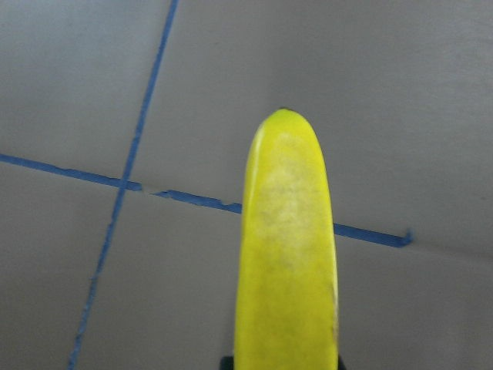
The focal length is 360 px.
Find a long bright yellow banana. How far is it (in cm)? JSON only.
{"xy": [286, 300], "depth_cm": 12.5}
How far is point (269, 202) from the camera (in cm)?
14.3
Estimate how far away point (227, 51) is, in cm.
41.8
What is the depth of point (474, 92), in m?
0.327
